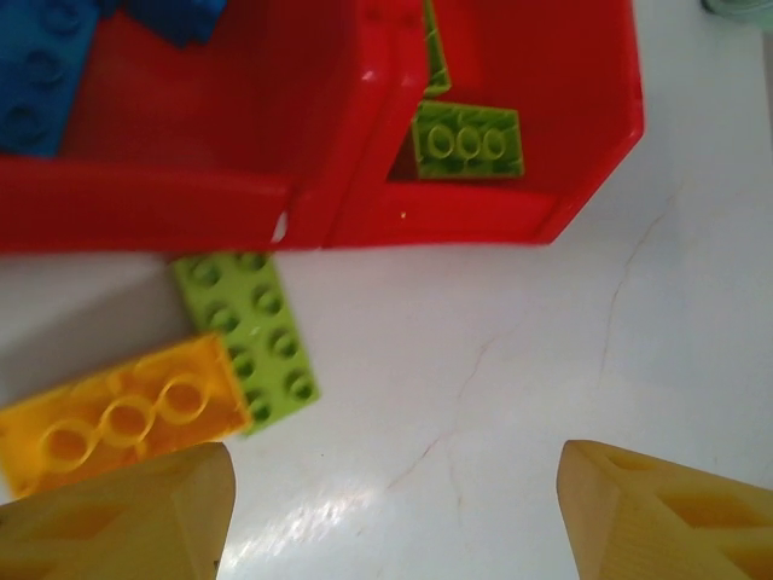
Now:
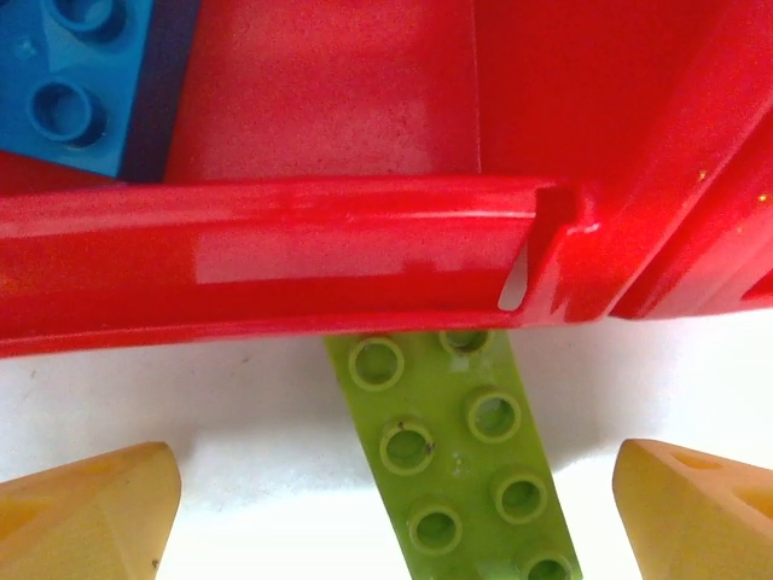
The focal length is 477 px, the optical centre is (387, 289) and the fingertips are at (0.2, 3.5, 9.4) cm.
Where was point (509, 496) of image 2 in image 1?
[281, 347]
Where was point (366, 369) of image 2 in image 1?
[199, 277]
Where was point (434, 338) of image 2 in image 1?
[236, 262]
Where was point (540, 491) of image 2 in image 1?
[297, 344]
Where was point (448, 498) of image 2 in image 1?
[249, 349]
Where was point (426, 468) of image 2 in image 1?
[236, 331]
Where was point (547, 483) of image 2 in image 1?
[299, 340]
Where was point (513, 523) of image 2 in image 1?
[284, 362]
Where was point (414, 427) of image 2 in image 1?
[229, 308]
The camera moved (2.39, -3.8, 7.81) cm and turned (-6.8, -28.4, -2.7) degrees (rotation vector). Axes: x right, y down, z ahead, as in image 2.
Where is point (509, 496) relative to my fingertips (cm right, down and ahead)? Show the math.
Same point in image 1: (281, 347)
Lens distortion: small
Corrected for the turn = (281, 347) rotated by (6.8, 28.4, 2.7) degrees = (521, 290)
Disparity in y = 290 − 496 = -206 px
Pixels from centre = 290 − 289 = 1 px
Depth = (focal length × move down − pixels from centre × move ahead) ÷ disparity = (477 × (-3.8) − 1 × 7.81) ÷ (-206) = (-1812.6 − 7.81) ÷ (-206) = -1820.41 ÷ (-206) = 8.8 cm
Right of the camera = (x − centre x) × depth ÷ focal length = (509 − 387) × 8.8 ÷ 477 = 2.3 cm
Down from the camera = (y − centre y) × depth ÷ focal length = (496 − 289) × 8.8 ÷ 477 = 3.8 cm
From the fingertips = (right, down, depth) − fingertips = (2.3, 3.8, 8.8) − (0.2, 3.5, 9.4) = (2.1, 0.3, -0.6) cm
Between the fingers? maybe
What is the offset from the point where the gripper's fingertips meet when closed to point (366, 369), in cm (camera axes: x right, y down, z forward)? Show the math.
Same point in image 1: (199, 277)
Lens distortion: small
Corrected for the turn = (199, 277) rotated by (6.8, 28.4, 2.7) degrees = (446, 218)
Disparity in y = 218 − 369 = -151 px
Pixels from centre = 218 − 289 = -71 px
Depth = (focal length × move down − pixels from centre × move ahead) ÷ disparity = (477 × (-3.8) − (-71) × 7.81) ÷ (-151) = (-1812.6 − (-554.51)) ÷ (-151) = -1258.09 ÷ (-151) = 8.3 cm
Right of the camera = (x − centre x) × depth ÷ focal length = (366 − 387) × 8.3 ÷ 477 = -0.4 cm
Down from the camera = (y − centre y) × depth ÷ focal length = (369 − 289) × 8.3 ÷ 477 = 1.4 cm
From the fingertips = (right, down, depth) − fingertips = (-0.4, 1.4, 8.3) − (0.2, 3.5, 9.4) = (-0.6, -2.1, -1.1) cm
Between the fingers? no
